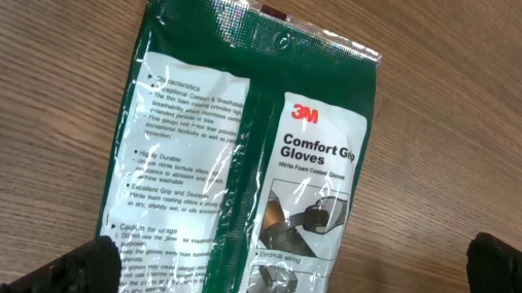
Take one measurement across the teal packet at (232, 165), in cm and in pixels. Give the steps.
Real size ≈ 13.2 cm
Endpoints: (114, 138), (353, 193)
Apparent size = √((353 - 114)² + (193 - 138)²) = 245 px
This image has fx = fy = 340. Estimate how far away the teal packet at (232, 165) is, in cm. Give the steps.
Depth = focal length × real size / apparent size = 340 × 13.2 / 245 = 18.3 cm
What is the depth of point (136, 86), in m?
0.157
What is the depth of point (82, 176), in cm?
15.4
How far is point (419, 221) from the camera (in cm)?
24.5
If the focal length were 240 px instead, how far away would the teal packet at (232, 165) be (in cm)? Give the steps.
Depth = focal length × real size / apparent size = 240 × 13.2 / 245 = 12.9 cm
